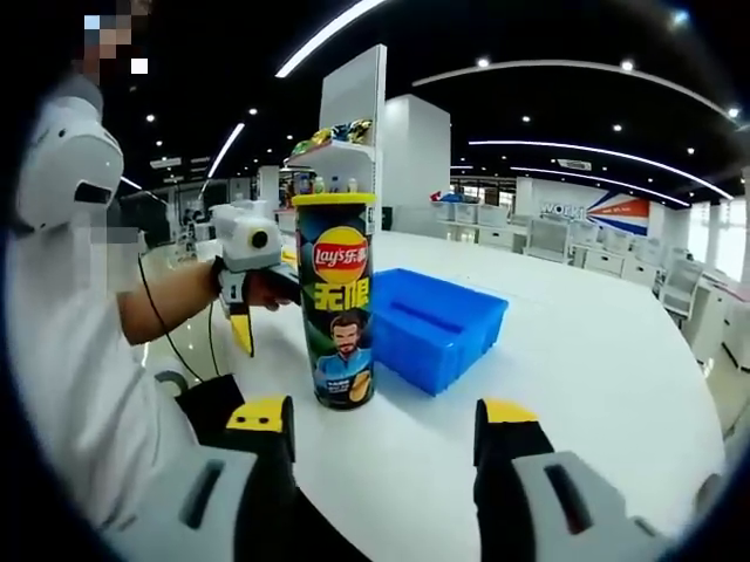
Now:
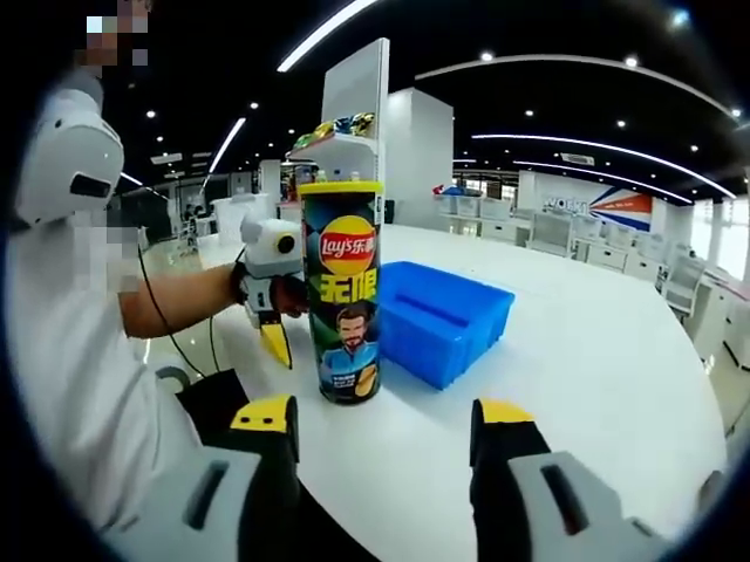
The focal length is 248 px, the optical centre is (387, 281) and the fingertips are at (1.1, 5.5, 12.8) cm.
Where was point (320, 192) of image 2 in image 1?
[313, 203]
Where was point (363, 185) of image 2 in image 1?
[356, 196]
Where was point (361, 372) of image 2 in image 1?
[355, 378]
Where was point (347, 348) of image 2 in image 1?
[341, 354]
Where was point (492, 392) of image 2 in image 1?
[493, 394]
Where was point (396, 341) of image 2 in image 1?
[390, 348]
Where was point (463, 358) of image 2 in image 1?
[456, 365]
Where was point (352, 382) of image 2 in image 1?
[346, 387]
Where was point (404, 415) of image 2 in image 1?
[399, 420]
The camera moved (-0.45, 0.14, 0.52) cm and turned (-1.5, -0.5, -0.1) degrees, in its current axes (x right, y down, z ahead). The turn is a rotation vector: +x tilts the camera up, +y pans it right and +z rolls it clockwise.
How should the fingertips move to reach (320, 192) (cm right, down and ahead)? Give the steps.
Match in image 1: (313, 203)
Lens distortion: small
With the camera's turn undone = (313, 203) rotated by (1.5, 0.5, 0.1) degrees = (315, 196)
Disparity in x = 315 - 320 = -5 px, too small to triangulate
Depth by eye: about 15.7 cm
Right of the camera: about -4.6 cm
Down from the camera: about -6.1 cm
From the fingertips = (right, down, depth) - fingertips = (-4.6, -6.1, 15.7) - (1.1, 5.5, 12.8) = (-5.7, -11.6, 2.9) cm
Would the fingertips close on that exact spot? no
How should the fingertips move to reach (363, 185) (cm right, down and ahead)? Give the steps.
Match in image 1: (356, 196)
Lens distortion: small
With the camera's turn undone = (356, 196) rotated by (1.5, 0.5, 0.1) degrees = (358, 189)
Disparity in x = 358 - 363 = -5 px, too small to triangulate
Depth by eye: about 16.5 cm
Right of the camera: about -1.7 cm
Down from the camera: about -6.8 cm
From the fingertips = (right, down, depth) - fingertips = (-1.7, -6.8, 16.5) - (1.1, 5.5, 12.8) = (-2.8, -12.3, 3.7) cm
Would the fingertips close on that exact spot? no
